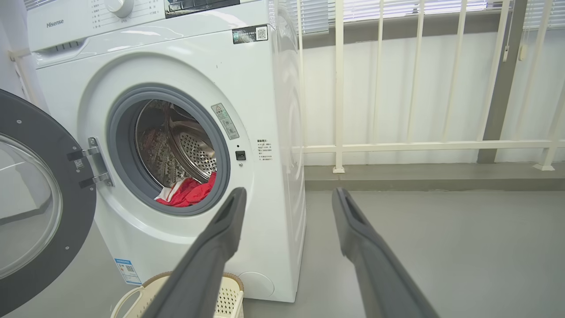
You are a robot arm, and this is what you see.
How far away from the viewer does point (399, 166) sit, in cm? The depth is 144.5 centimeters.
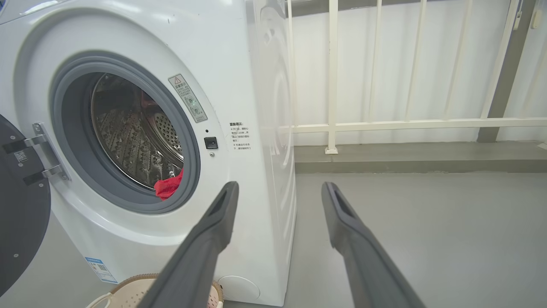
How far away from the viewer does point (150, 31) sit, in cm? The depth is 29.6 centimeters.
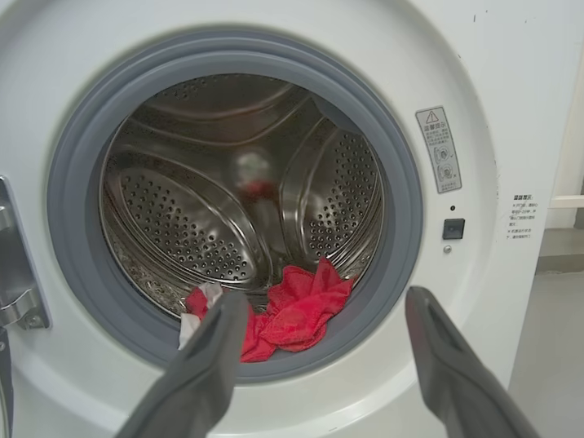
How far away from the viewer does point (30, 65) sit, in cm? The depth is 32.6 centimeters.
